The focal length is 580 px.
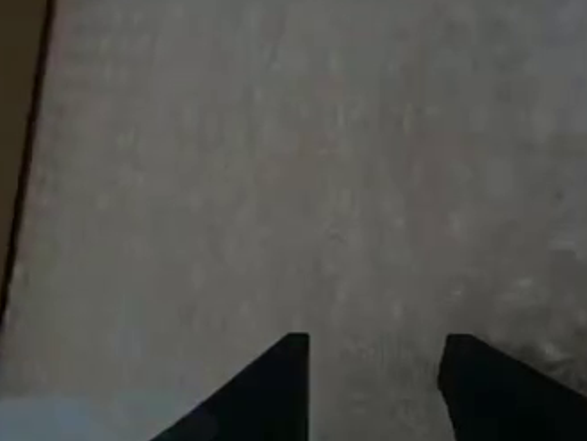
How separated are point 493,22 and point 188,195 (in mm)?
93

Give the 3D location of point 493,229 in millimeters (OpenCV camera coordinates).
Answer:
(37, 2, 105)

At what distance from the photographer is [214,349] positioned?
0.151 metres

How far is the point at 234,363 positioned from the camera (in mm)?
145

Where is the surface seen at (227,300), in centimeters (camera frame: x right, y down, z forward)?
(-1.7, 2.1, 15.0)

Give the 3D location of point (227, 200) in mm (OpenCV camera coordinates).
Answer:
(-17, -5, 155)

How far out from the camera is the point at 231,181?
155 millimetres

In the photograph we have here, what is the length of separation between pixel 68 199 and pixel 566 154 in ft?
0.557

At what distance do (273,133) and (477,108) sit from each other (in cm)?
5.4

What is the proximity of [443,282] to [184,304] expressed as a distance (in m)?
0.079

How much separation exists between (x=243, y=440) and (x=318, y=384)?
0.214 feet

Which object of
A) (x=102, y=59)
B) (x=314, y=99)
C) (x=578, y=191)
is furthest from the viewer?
(x=102, y=59)

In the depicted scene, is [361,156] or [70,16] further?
[70,16]

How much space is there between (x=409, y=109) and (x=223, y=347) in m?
0.075

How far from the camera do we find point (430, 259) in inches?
4.44

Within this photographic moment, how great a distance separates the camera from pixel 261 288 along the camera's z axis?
142 mm

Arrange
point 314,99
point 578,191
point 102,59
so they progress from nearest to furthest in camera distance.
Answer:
point 578,191 → point 314,99 → point 102,59

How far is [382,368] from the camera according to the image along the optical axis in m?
0.117

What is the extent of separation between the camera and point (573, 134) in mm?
98

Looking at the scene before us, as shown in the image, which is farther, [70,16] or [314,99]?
[70,16]

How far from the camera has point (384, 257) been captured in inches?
4.73

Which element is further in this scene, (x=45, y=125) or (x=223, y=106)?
(x=45, y=125)

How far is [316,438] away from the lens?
125 millimetres
